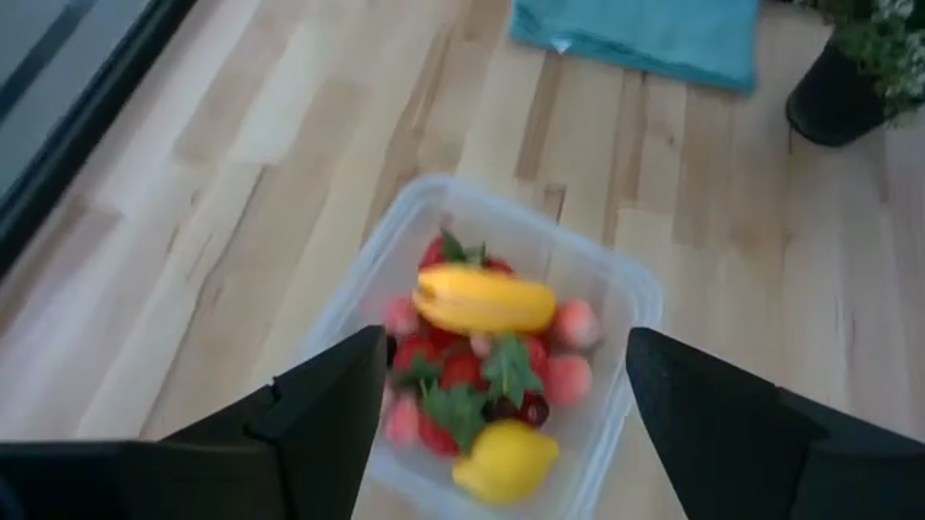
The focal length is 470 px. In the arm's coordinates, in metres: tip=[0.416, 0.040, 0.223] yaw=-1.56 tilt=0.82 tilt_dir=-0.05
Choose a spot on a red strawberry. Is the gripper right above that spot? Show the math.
Red strawberry: pixel (438, 441)
Going straight down, the gripper lands at: (465, 437)
Error right in the picture ~ -0.015 m
Error up in the picture ~ -0.002 m
Picture right, in the arm's axes = (cos(yaw), sin(yaw)) = (cos(-1.56), sin(-1.56)) = (0.011, -1.000)
Picture up, in the arm's axes = (-sin(yaw), cos(yaw)) = (1.000, 0.011)
Move = error right * picture right + error up * picture up = -0.015 * (0.011, -1.000) + (-0.002) * (1.000, 0.011) = (-0.002, 0.015) m
New position = tip + move = (0.416, 0.040) + (-0.002, 0.015) = (0.414, 0.055) m
Distance to move = sqrt((-0.002)**2 + 0.015**2) = 0.015 m
Lined up (within 0.02 m)? 0.015 < 0.02, so yes
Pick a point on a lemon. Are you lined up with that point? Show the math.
Lemon: pixel (502, 471)
Going straight down, the gripper lands at: (465, 437)
Error right in the picture ~ 0.020 m
Error up in the picture ~ -0.018 m
Picture right, in the arm's axes = (cos(yaw), sin(yaw)) = (cos(-1.56), sin(-1.56)) = (0.011, -1.000)
Picture up, in the arm's axes = (-sin(yaw), cos(yaw)) = (1.000, 0.011)
Move = error right * picture right + error up * picture up = 0.020 * (0.011, -1.000) + (-0.018) * (1.000, 0.011) = (-0.018, -0.020) m
New position = tip + move = (0.416, 0.040) + (-0.018, -0.020) = (0.398, 0.020) m
Distance to move = sqrt((-0.018)**2 + (-0.020)**2) = 0.027 m
Lined up (within 0.02 m)? 0.027 >= 0.02, so no
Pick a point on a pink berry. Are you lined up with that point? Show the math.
Pink berry: pixel (567, 382)
Going straight down, the gripper lands at: (465, 437)
Error right in the picture ~ 0.062 m
Error up in the picture ~ 0.033 m
Picture right, in the arm's axes = (cos(yaw), sin(yaw)) = (cos(-1.56), sin(-1.56)) = (0.011, -1.000)
Picture up, in the arm's axes = (-sin(yaw), cos(yaw)) = (1.000, 0.011)
Move = error right * picture right + error up * picture up = 0.062 * (0.011, -1.000) + 0.033 * (1.000, 0.011) = (0.034, -0.062) m
New position = tip + move = (0.416, 0.040) + (0.034, -0.062) = (0.450, -0.022) m
Distance to move = sqrt(0.034**2 + (-0.062)**2) = 0.071 m
Lined up (within 0.02 m)? 0.071 >= 0.02, so no
